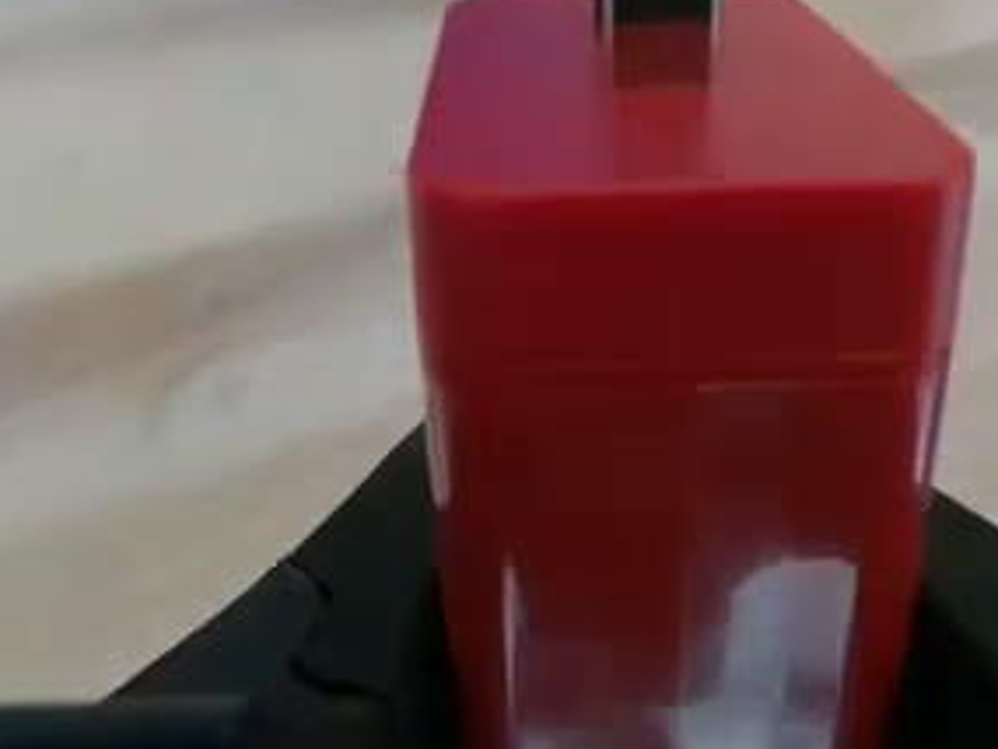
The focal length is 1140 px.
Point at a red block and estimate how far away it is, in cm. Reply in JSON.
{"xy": [677, 320], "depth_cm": 5.8}
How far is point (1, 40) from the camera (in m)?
0.207
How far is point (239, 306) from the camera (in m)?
0.232
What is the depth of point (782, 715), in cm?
6.7
